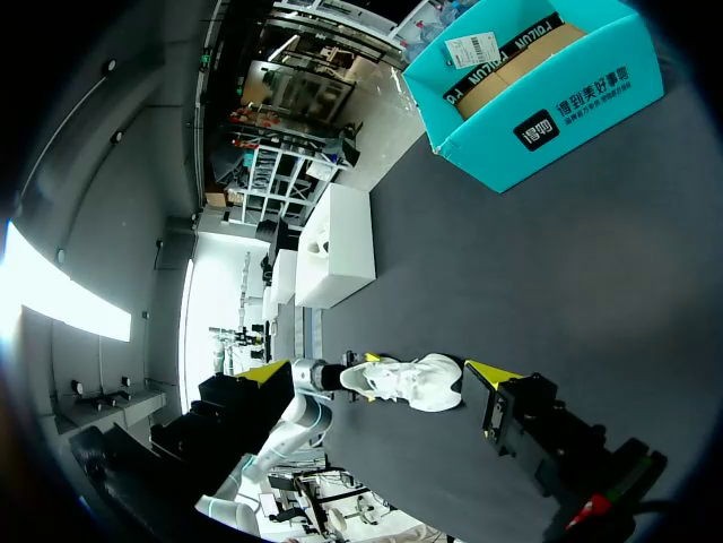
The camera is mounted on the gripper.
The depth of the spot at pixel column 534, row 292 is 28 cm.
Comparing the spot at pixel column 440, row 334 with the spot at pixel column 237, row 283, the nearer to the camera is the spot at pixel column 440, row 334.
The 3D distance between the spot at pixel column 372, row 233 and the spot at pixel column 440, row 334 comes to 39 cm.
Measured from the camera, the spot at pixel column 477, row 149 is 25 cm away.
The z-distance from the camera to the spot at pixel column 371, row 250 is 68 cm.
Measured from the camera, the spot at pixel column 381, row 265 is 64 cm away.
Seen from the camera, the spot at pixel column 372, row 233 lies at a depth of 70 cm.
